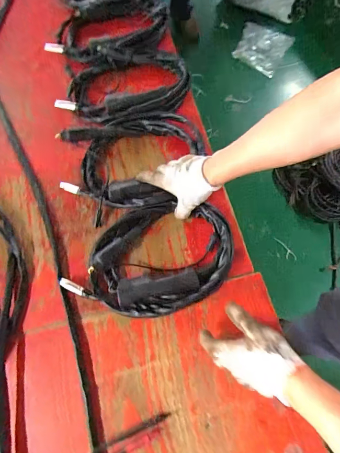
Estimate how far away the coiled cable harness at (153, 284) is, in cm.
60.2
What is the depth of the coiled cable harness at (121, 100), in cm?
74.1
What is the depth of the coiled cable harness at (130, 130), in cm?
66.6
